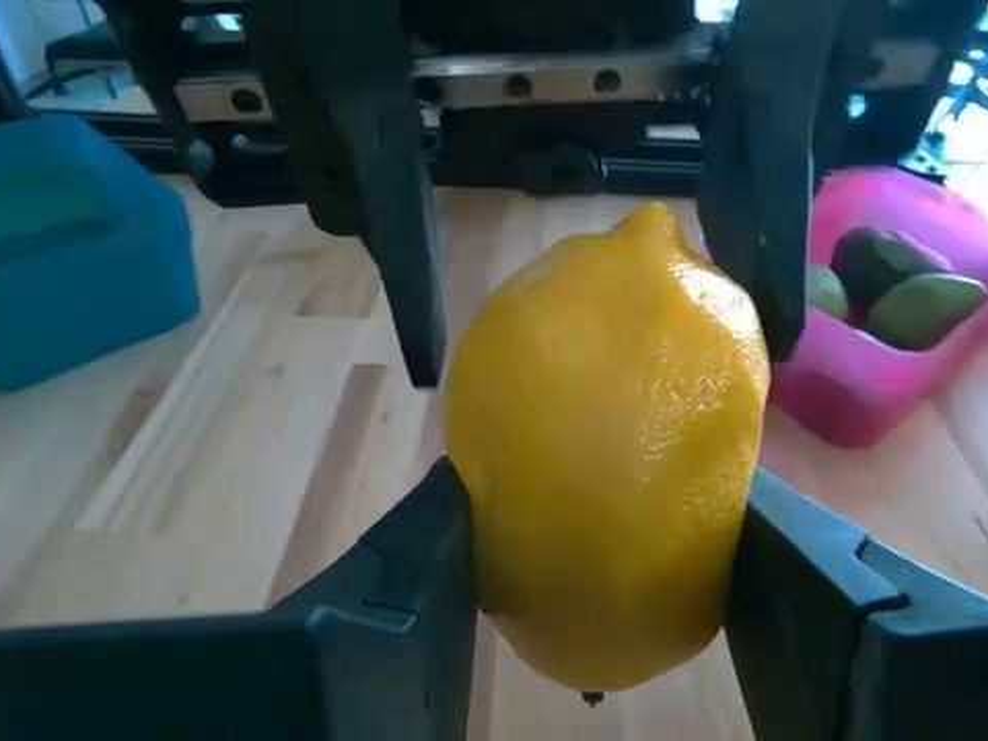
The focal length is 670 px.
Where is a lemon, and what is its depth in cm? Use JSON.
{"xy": [606, 390], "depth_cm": 7.9}
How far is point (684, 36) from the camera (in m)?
0.15
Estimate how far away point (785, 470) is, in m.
0.31
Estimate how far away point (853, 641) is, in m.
0.06
